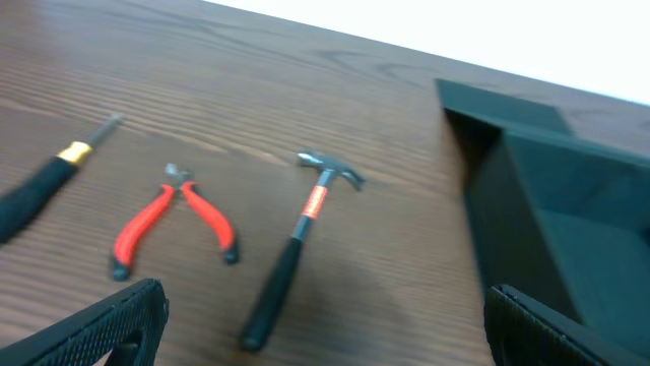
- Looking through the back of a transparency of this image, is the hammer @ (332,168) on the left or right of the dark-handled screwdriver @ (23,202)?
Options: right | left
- left
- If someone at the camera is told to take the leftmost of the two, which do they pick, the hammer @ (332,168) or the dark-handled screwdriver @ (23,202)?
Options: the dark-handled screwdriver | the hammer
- the dark-handled screwdriver
